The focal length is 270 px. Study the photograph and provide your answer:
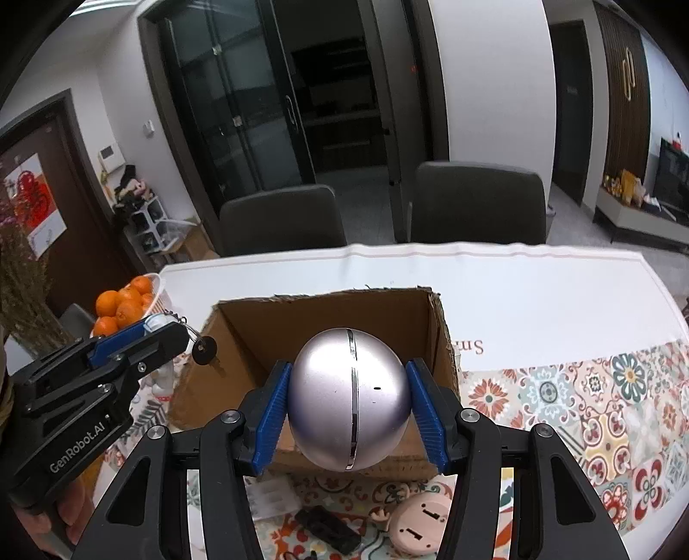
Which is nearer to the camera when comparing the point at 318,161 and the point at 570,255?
the point at 570,255

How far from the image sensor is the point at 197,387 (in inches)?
8.37

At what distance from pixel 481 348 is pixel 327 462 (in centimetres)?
31.2

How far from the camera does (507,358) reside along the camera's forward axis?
312 mm

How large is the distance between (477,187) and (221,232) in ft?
2.342

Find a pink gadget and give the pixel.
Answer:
[420,528]

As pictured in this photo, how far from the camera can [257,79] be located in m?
0.980

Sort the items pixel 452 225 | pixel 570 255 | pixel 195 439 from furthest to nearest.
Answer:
pixel 452 225
pixel 570 255
pixel 195 439

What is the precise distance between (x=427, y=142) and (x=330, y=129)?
6.466 feet

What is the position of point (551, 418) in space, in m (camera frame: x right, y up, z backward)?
(0.254, -0.152, -0.232)

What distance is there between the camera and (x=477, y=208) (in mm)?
598

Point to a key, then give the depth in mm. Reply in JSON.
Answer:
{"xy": [203, 350], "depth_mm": 219}

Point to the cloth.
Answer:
[603,409]

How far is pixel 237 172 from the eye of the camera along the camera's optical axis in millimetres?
1415

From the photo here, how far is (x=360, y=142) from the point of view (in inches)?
108.42

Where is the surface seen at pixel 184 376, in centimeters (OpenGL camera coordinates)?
(-15.0, -7.3, -20.2)

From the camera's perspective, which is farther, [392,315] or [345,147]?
[345,147]

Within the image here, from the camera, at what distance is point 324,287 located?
1.605 ft

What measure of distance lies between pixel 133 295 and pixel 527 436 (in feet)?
2.071

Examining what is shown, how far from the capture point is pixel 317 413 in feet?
0.298

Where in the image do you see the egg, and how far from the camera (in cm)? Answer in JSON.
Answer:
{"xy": [349, 394], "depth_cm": 9.3}
